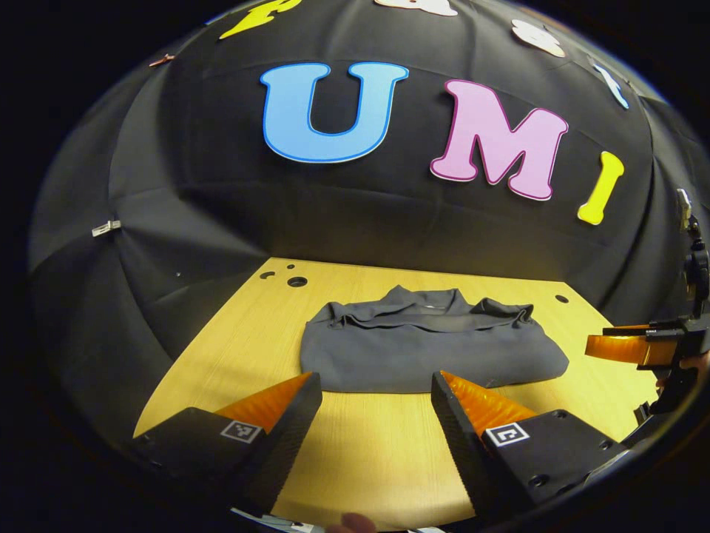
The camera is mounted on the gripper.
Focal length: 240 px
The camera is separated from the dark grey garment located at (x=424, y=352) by 36.4 centimeters.
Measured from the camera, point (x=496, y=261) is 62.4 centimeters away.
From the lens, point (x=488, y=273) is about 65.7 centimeters away.
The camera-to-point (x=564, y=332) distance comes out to 42.4 centimeters.
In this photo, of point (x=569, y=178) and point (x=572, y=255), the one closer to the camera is point (x=569, y=178).
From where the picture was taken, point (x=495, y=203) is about 50.3 centimeters away.
